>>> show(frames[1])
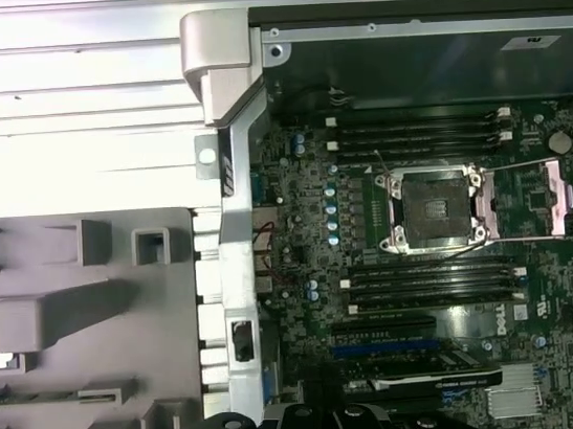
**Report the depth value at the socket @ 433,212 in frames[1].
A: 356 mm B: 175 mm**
A

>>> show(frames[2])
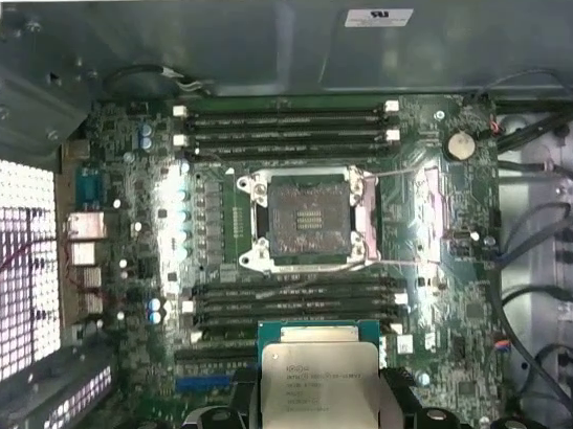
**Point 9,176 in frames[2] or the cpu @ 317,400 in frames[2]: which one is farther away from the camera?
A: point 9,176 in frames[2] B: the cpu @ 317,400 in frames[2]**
A

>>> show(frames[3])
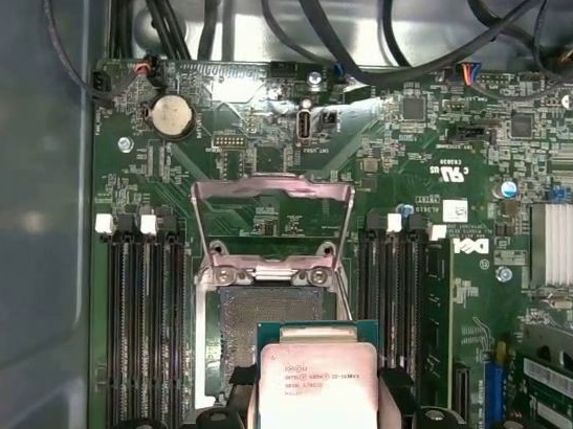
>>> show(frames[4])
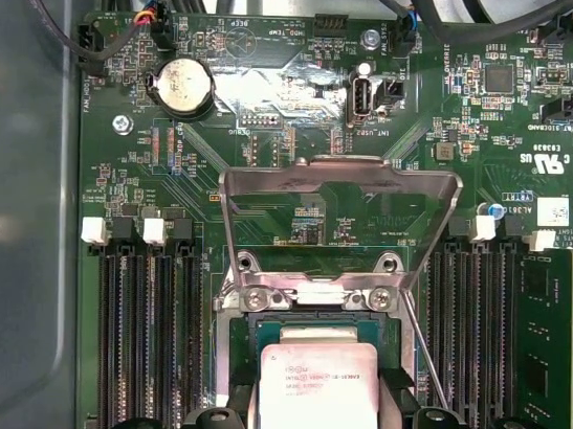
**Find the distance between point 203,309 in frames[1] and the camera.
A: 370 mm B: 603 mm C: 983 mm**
A

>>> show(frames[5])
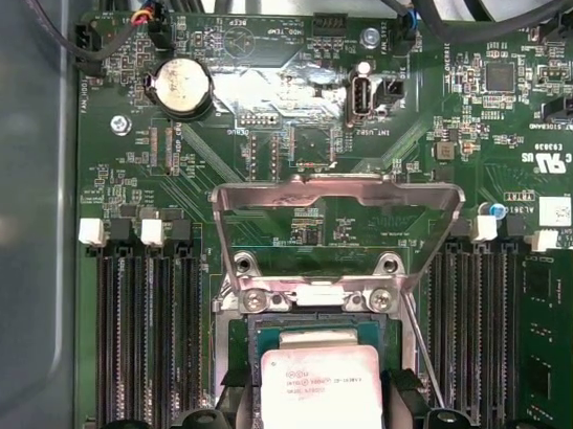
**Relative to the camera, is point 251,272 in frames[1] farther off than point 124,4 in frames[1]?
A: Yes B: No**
B

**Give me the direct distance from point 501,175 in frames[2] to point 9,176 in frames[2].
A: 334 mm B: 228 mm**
A

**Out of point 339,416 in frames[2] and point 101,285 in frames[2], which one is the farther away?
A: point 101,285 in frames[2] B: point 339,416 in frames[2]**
A

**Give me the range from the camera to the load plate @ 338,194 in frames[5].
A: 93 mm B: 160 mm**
B

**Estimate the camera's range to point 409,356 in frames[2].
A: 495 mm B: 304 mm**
B

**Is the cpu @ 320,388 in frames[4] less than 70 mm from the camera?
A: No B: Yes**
A

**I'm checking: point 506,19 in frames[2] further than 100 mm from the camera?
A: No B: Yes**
B

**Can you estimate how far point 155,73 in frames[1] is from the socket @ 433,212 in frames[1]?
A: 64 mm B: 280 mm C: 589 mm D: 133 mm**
B

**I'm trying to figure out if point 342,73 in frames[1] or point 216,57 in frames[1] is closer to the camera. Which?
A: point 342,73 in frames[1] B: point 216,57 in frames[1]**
B

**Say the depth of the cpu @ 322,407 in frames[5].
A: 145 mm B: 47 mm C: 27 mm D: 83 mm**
A

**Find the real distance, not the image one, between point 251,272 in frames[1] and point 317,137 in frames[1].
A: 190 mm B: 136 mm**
A

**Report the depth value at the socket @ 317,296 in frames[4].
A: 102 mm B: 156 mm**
B

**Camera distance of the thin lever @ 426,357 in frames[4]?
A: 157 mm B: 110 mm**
A

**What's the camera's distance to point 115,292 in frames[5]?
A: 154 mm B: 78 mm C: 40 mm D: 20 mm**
A

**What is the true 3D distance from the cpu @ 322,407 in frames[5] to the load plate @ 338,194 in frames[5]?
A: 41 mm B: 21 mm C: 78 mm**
C

